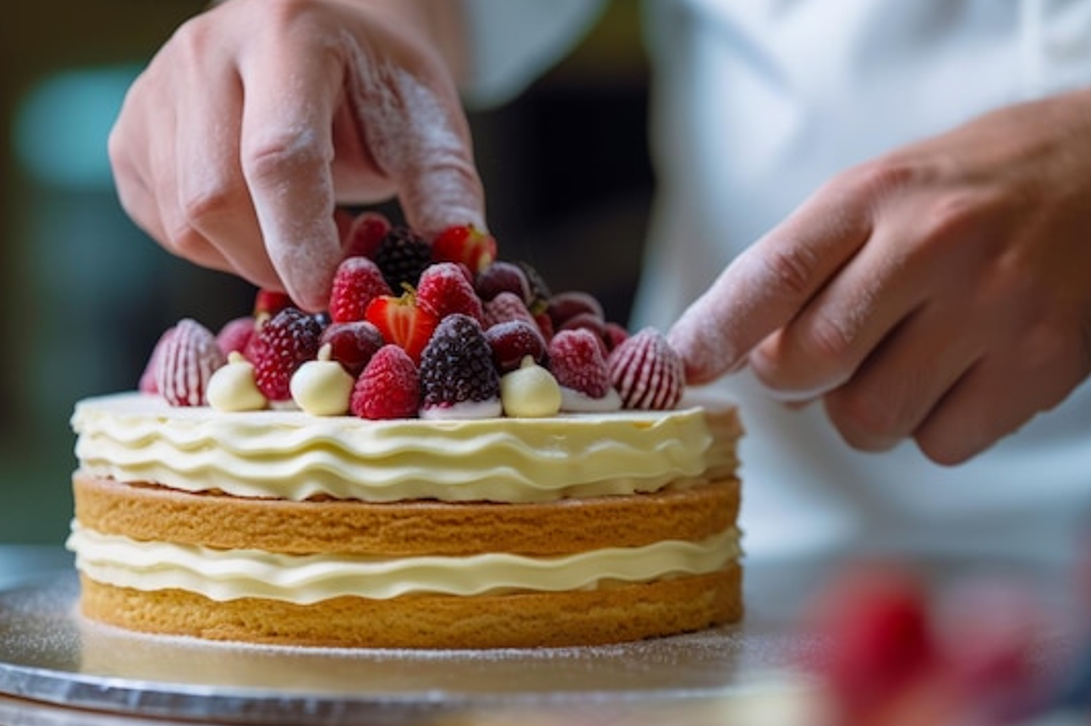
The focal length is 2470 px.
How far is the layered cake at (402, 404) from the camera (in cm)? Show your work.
Opposite edges: (70, 421), (741, 421)
Actual size: about 17.8 cm
Size in pixels = 741 - 70 = 671 px
Depth = focal length * actual size / size in pixels = 2470 * 17.8 / 671 = 65.5 cm
